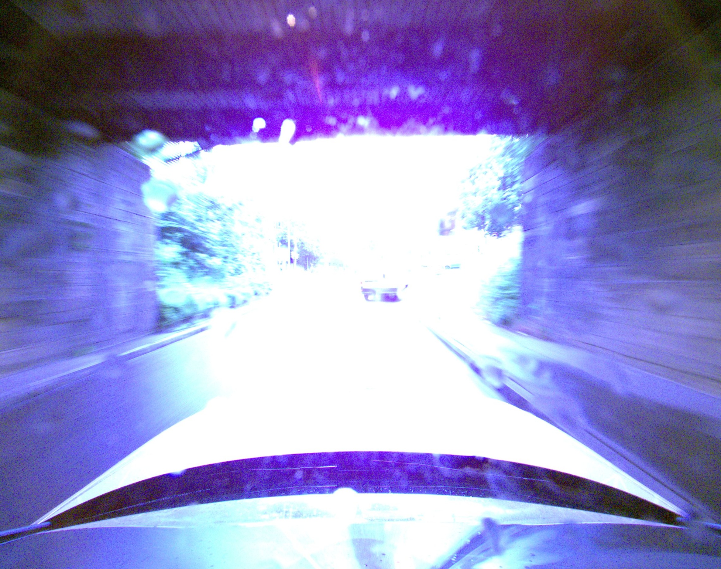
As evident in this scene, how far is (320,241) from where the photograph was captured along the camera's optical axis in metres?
70.1

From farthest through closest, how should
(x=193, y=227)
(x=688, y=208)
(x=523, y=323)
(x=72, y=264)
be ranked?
(x=193, y=227) > (x=523, y=323) > (x=72, y=264) > (x=688, y=208)

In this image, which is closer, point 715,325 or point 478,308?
point 715,325

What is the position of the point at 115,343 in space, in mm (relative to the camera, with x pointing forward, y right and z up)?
(5773, -4878, -1144)

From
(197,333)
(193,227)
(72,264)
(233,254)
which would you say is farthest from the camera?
(233,254)

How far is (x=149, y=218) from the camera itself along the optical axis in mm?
6825

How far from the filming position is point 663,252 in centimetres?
376

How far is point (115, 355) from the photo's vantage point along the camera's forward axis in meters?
5.01

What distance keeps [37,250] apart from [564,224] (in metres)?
8.83

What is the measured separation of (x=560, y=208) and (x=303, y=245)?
63882mm

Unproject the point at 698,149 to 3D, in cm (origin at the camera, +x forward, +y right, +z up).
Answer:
(335, 379, 151)

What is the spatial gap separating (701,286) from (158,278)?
9.44m

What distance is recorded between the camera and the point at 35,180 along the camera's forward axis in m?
4.38

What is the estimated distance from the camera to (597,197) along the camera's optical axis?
478 cm

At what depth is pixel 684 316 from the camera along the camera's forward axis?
11.6ft

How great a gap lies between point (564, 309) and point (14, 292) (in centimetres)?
879

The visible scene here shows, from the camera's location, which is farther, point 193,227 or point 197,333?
point 193,227

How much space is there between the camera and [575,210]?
526 cm

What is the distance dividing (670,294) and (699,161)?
152 cm

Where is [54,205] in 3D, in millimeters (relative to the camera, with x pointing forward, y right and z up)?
(4636, -5006, 1274)

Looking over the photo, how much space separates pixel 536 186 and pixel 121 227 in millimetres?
8902

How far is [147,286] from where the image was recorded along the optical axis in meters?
6.67

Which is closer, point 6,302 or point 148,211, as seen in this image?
point 6,302
